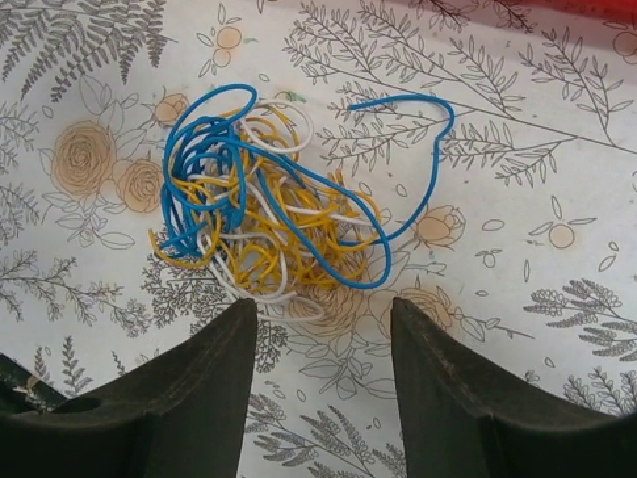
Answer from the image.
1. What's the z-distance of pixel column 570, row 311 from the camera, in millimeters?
It's about 193 millimeters away.
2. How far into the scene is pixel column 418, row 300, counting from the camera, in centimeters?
It's roughly 21.1 centimeters from the lens.
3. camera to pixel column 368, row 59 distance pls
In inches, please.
8.8 inches from the camera.
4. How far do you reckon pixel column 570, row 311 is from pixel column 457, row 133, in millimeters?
Just about 83 millimeters.
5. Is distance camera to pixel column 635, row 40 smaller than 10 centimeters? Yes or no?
no
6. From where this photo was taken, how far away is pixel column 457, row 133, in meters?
0.211 meters, roughly.
